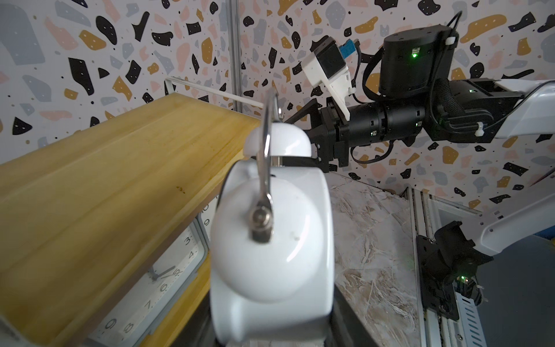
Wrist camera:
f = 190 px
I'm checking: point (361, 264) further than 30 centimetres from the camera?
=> yes
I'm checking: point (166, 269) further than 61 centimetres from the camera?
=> no
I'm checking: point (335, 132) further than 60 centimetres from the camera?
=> no
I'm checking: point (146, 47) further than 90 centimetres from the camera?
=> no
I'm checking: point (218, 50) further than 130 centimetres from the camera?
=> no
